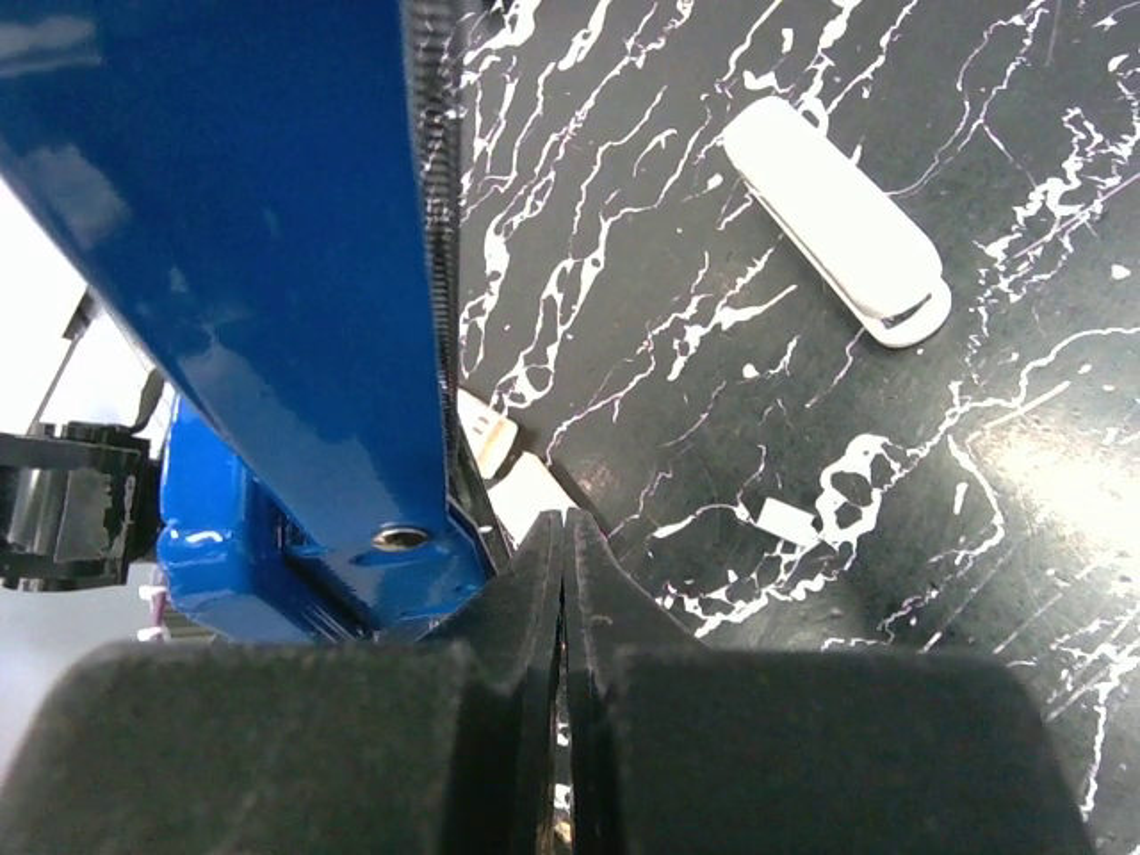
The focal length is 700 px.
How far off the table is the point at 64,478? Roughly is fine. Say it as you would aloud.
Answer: twelve centimetres
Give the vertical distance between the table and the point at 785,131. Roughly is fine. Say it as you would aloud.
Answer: four centimetres
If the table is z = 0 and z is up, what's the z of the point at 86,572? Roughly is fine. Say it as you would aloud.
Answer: ten centimetres
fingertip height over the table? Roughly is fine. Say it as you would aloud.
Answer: fifteen centimetres
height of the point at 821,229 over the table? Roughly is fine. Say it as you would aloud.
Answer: five centimetres
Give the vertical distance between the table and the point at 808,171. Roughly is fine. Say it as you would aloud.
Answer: four centimetres
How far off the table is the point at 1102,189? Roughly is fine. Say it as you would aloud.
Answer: zero centimetres
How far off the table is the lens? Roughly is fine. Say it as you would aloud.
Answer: twenty-eight centimetres
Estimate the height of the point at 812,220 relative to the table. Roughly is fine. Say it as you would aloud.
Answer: four centimetres
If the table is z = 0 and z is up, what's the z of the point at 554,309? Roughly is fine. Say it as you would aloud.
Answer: zero centimetres
